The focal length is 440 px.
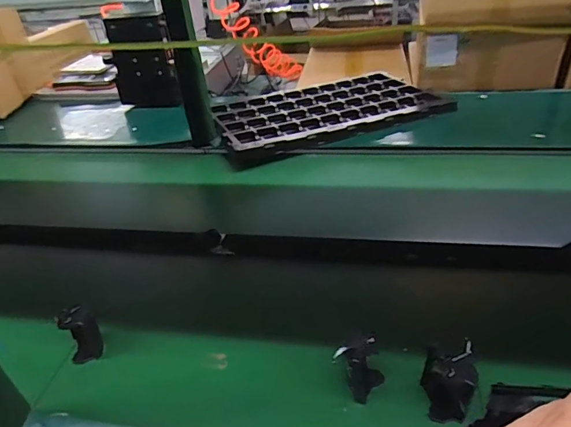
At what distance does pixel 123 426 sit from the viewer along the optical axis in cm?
47.8

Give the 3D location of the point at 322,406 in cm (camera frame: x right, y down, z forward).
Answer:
(4.1, 21.4, 49.0)

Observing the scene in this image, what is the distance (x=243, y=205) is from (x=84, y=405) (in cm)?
61.6

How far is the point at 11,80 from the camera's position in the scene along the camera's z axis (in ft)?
4.345

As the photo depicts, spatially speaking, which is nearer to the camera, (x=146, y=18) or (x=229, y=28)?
(x=146, y=18)

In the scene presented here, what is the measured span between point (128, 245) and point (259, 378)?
0.401 meters

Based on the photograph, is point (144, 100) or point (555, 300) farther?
point (144, 100)

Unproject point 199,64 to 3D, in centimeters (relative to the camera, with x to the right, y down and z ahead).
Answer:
(-17.8, -30.9, 91.4)

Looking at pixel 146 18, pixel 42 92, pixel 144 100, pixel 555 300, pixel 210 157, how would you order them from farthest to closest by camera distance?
pixel 42 92
pixel 144 100
pixel 146 18
pixel 210 157
pixel 555 300

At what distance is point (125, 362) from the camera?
0.560 m

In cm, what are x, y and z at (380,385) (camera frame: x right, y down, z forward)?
(10.7, 19.4, 49.8)

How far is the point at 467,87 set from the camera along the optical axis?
4.177 feet

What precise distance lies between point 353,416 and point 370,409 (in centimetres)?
2.0

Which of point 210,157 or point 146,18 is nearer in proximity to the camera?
point 210,157

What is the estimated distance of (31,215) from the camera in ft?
4.138

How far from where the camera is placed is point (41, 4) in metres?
1.597

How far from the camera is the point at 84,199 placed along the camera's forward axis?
124.4 cm

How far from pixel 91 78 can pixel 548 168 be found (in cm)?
137.3

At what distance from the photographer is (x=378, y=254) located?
0.686m

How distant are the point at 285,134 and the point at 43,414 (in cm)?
70.6

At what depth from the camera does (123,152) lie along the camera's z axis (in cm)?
107.3

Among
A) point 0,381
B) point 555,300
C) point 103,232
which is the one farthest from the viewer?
point 103,232

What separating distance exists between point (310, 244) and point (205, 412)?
307 millimetres
